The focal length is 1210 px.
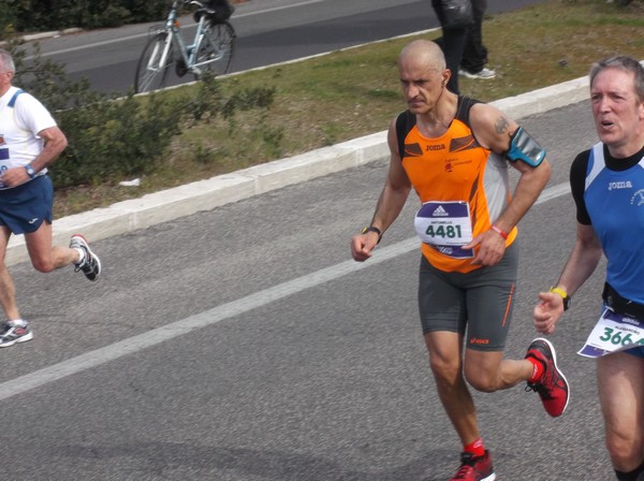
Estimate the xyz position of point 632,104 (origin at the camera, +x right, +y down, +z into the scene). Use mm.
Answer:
(1016, -444, 3945)

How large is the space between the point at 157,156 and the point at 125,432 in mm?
5256

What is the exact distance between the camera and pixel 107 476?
17.2 feet

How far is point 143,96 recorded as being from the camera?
13.7m

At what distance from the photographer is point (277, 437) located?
5.57 m

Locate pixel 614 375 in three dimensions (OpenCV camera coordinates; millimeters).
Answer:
(996, 459, 4109)

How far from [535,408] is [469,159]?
1.54m

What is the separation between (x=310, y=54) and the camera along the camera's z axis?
17.9 m

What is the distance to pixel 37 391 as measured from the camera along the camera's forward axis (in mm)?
6316

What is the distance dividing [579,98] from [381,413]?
27.7 feet

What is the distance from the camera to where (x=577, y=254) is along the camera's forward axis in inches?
172

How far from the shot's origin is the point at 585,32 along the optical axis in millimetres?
16422

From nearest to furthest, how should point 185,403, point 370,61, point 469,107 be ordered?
point 469,107
point 185,403
point 370,61

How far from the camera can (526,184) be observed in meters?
4.85

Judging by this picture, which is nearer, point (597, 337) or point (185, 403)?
point (597, 337)

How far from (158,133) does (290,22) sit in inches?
472

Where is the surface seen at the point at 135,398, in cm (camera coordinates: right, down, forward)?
(-95, 81, 614)

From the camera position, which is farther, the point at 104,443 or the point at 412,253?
the point at 412,253

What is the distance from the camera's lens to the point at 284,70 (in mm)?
15102

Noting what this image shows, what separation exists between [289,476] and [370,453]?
15.7 inches

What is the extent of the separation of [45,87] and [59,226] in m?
2.03

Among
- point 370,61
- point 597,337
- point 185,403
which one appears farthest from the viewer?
point 370,61
